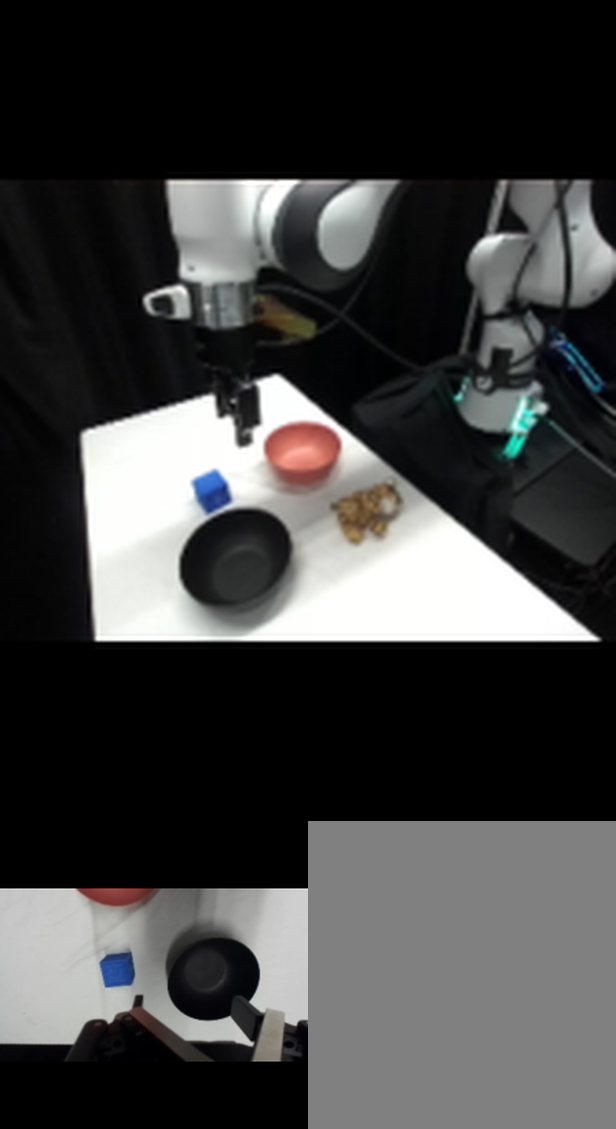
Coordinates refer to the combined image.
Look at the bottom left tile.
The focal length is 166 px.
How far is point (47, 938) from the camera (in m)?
0.354
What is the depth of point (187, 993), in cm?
38.5
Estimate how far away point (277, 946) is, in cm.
36.0
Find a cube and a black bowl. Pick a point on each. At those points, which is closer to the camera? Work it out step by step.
Cube: at (117, 970), depth ~ 33.2 cm
Black bowl: at (213, 978), depth ~ 38.4 cm
Comparison: 33.2 < 38.4
Closer to the camera: cube
